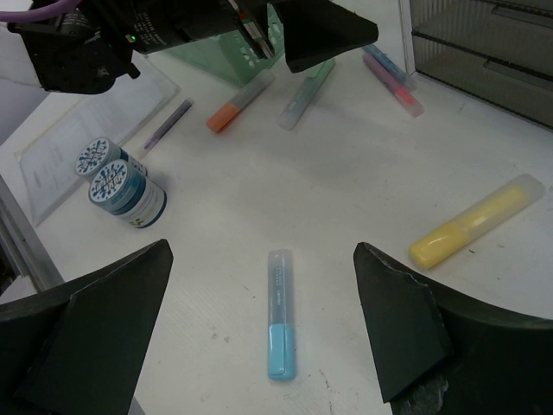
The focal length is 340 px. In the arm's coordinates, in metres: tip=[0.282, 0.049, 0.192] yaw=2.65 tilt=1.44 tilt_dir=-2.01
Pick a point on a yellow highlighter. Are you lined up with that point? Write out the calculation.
Yellow highlighter: at (479, 220)
Spot straight below the gripper: (346, 331)
Gap right in the picture ~ 0.121 m
Gap up in the picture ~ 0.075 m
Picture right, in the arm's axes = (cos(yaw), sin(yaw)) = (cos(2.65), sin(2.65)) = (-0.882, 0.472)
Picture up, in the arm's axes = (-sin(yaw), cos(yaw)) = (-0.472, -0.882)
Move = gap right * picture right + gap up * picture up = 0.121 * (-0.882, 0.472) + 0.075 * (-0.472, -0.882) = (-0.142, -0.009) m
Target = tip + move = (0.282, 0.049) + (-0.142, -0.009) = (0.140, 0.040) m
Distance to move = sqrt((-0.142)**2 + (-0.009)**2) = 0.142 m
Lined up (within 0.02 m)? 0.142 >= 0.02, so no
